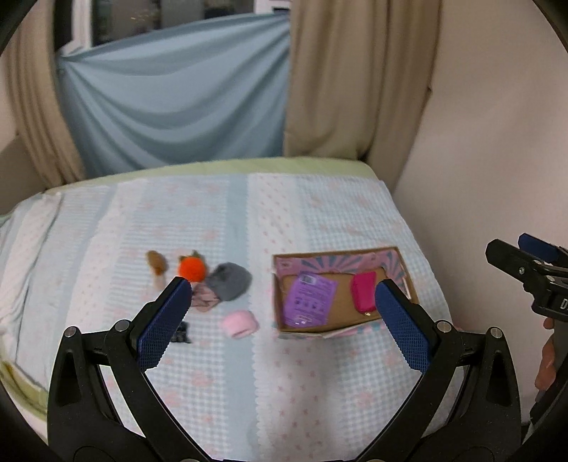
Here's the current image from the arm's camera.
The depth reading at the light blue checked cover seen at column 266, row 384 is 382 mm.
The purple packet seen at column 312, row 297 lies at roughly 500 mm from the camera.
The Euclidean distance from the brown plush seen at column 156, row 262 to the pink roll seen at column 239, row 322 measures 287 mm.
